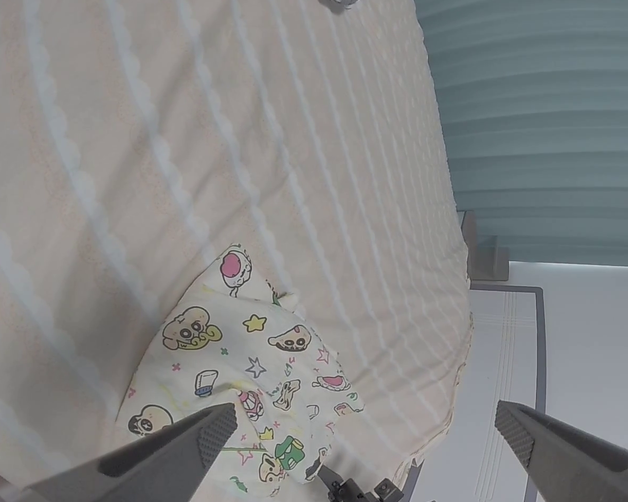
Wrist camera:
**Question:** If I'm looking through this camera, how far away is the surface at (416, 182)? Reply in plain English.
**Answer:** Relative to the camera, the surface at (416, 182) sits at a depth of 76.8 cm.

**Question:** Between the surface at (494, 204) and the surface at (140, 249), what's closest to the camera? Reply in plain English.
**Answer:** Of the surface at (494, 204) and the surface at (140, 249), the one in front from the camera's view is the surface at (140, 249).

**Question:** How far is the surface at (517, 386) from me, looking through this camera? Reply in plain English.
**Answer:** The camera is separated from the surface at (517, 386) by 84.8 cm.

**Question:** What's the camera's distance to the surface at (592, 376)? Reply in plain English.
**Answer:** The surface at (592, 376) has a depth from the camera of 70.3 cm.

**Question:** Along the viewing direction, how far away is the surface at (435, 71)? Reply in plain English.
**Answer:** Seen from the camera, the surface at (435, 71) lies at a depth of 119.6 cm.

